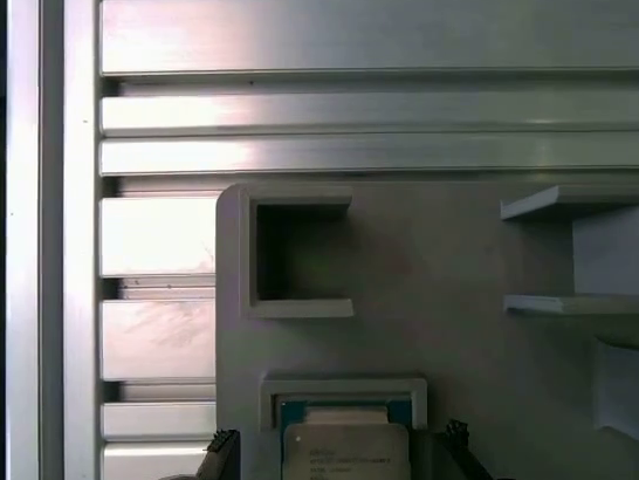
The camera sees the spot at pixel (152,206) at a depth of 0.18 metres.
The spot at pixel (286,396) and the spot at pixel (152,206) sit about 0.09 metres from each other.
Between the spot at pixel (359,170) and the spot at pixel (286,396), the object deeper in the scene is the spot at pixel (359,170).
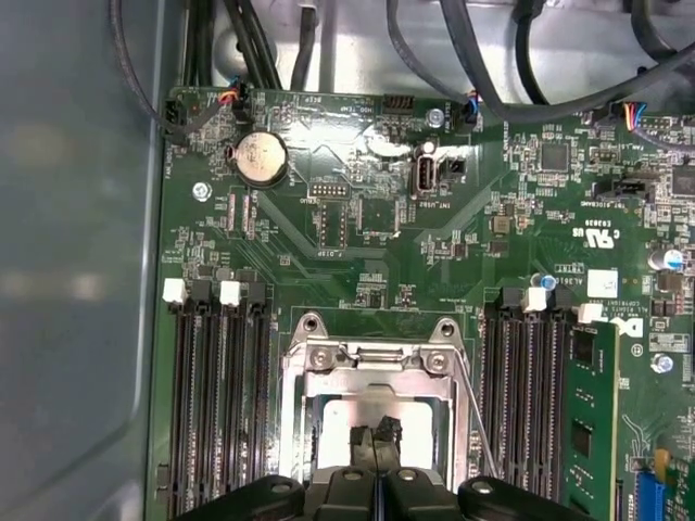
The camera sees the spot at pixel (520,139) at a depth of 0.18 metres.
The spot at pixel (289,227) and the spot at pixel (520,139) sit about 0.10 metres from each other.
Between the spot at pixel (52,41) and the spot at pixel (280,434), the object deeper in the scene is the spot at pixel (280,434).
